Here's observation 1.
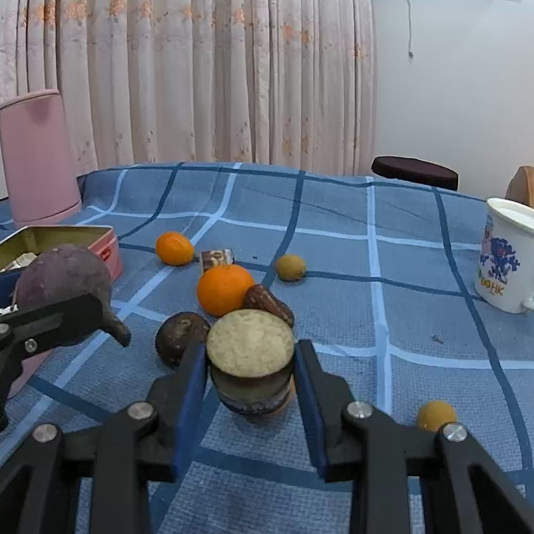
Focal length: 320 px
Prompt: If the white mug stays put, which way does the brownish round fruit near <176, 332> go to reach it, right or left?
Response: right

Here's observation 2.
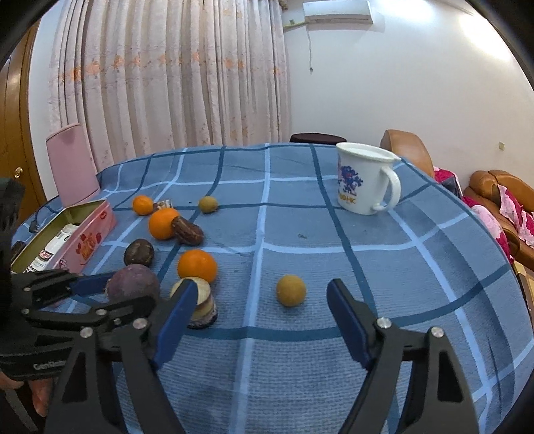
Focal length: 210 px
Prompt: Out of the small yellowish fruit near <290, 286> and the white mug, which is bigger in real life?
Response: white mug

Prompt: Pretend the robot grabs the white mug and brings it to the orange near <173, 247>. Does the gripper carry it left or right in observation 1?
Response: left

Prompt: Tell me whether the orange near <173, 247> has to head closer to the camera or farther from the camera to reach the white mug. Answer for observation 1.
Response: closer

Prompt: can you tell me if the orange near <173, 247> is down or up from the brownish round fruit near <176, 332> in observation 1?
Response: up

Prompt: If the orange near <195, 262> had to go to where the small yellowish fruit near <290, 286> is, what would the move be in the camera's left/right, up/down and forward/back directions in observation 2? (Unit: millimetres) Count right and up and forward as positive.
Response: (+80, -17, -13)

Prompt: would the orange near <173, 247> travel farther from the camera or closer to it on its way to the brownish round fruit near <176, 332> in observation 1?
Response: closer

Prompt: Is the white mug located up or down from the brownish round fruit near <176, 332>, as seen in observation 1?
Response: up

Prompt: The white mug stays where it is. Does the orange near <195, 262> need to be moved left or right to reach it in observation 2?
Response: right

